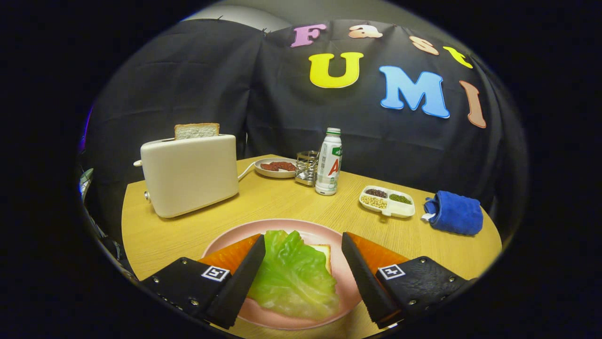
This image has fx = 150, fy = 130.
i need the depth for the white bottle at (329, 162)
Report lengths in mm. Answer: Estimated at 397 millimeters.
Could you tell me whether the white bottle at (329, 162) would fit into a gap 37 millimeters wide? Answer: No
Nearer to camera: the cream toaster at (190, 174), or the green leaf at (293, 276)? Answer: the green leaf
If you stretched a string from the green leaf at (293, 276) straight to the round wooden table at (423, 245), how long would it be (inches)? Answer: Around 10 inches.
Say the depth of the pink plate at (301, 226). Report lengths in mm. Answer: Close to 239 millimeters.
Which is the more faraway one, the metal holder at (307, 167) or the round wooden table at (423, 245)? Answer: The farther one is the metal holder.
